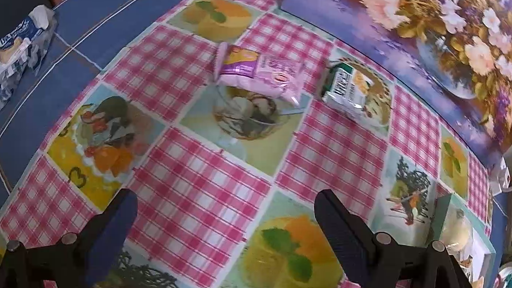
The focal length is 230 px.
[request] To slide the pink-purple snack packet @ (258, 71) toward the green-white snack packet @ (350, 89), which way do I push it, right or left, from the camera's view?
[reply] right
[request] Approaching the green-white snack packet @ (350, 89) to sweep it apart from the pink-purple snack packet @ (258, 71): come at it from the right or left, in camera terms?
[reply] left
